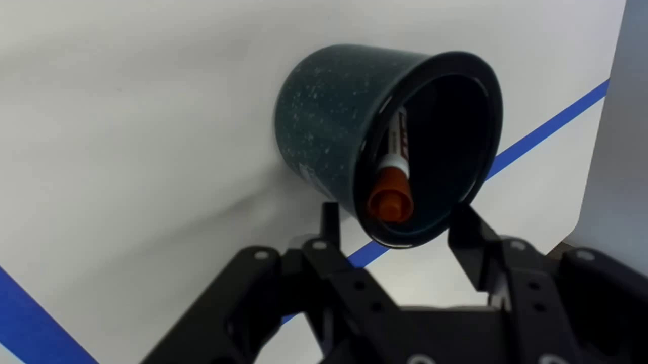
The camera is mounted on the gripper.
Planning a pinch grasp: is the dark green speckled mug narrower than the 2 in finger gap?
no

